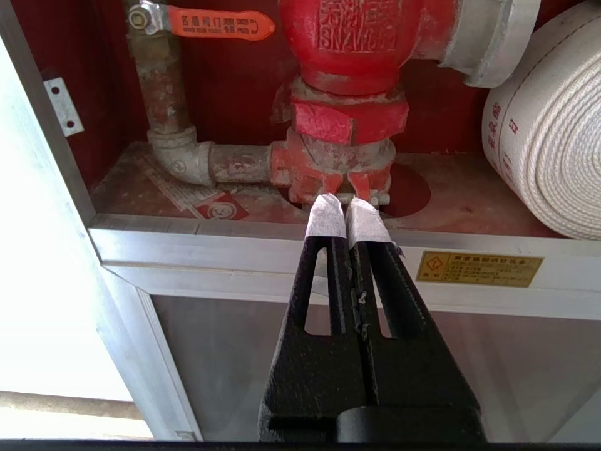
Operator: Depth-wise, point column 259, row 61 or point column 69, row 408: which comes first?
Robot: point column 259, row 61
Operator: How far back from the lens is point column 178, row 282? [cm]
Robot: 35.8
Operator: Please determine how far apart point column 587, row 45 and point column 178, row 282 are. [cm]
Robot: 35.1
